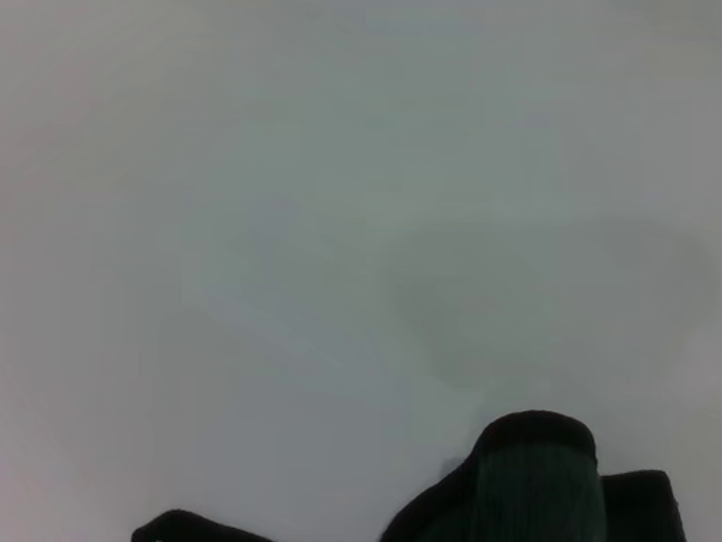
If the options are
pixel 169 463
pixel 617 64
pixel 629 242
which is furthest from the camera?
pixel 617 64

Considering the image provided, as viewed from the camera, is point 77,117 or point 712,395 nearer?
point 712,395

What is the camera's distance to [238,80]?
0.329m

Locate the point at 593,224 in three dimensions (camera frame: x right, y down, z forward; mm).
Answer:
(76, -15, 291)

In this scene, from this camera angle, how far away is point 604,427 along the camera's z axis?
0.805 ft

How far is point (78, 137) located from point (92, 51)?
0.153 feet

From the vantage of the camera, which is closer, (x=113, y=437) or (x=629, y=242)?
(x=113, y=437)

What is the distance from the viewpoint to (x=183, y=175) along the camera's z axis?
0.299m

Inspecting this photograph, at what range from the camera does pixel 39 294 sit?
0.877ft

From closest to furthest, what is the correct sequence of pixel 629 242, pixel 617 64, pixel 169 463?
pixel 169 463
pixel 629 242
pixel 617 64

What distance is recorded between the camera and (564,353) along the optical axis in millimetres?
260

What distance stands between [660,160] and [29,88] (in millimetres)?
228

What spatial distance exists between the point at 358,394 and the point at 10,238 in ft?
0.405

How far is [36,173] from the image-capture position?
0.298 meters

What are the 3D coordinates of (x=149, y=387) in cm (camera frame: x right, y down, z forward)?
(-6.0, 3.3, 24.9)

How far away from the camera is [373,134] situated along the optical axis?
31.3 centimetres

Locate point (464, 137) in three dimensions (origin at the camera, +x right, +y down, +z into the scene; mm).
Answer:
(37, -48, 314)

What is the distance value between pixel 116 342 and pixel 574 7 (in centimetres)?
22.9

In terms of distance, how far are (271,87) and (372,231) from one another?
0.078m

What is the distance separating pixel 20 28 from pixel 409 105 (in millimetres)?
156

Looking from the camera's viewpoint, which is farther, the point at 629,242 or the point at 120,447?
the point at 629,242

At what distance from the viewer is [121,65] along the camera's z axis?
332 millimetres

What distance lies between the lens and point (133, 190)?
0.294m
